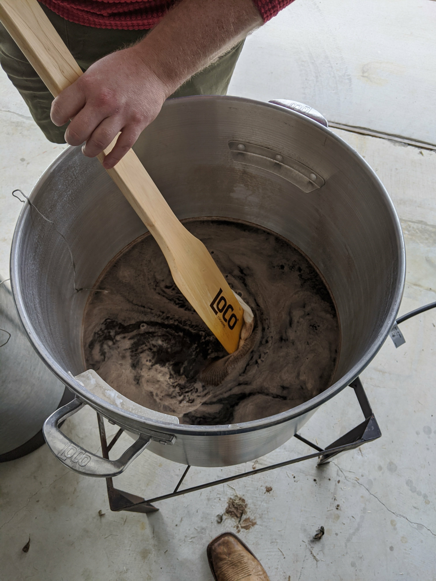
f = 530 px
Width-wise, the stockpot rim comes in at thirty-seven centimetres.
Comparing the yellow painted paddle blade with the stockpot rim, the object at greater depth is the yellow painted paddle blade.
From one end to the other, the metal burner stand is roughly thirty-eight centimetres.
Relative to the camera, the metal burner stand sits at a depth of seventy-five centimetres.
